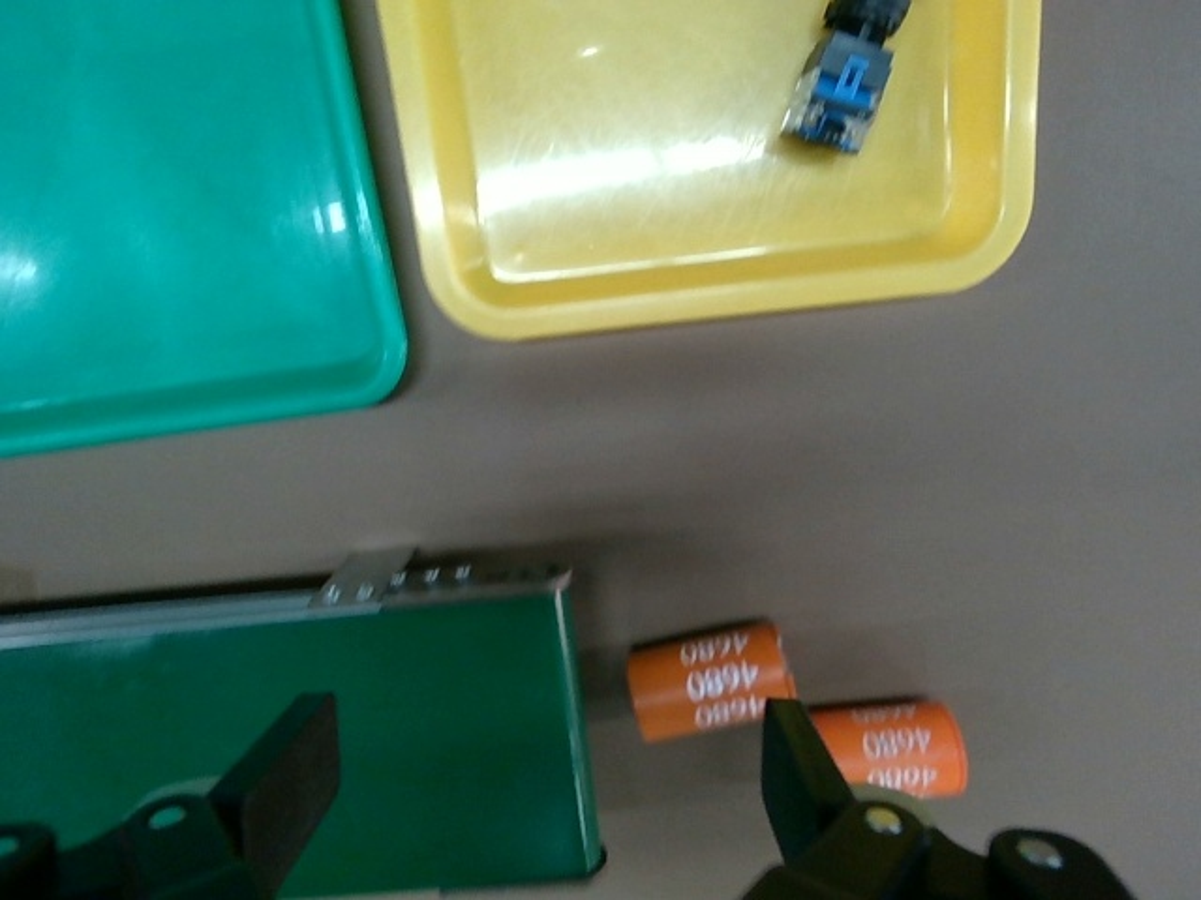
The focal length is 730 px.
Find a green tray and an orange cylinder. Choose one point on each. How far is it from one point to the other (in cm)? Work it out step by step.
Green tray: at (197, 280), depth: about 34.3 cm
Orange cylinder: at (699, 683), depth: about 35.6 cm
Difference in the image plane: about 30.9 cm
Depth difference = 35.6 - 34.3 = 1.3 cm
Total distance = sqrt(difference in the image plane^2 + depth difference^2) = sqrt(30.9^2 + 1.3^2) = 30.9 cm
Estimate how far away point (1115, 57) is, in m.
0.318
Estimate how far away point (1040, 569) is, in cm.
37.7
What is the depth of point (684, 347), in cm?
35.1
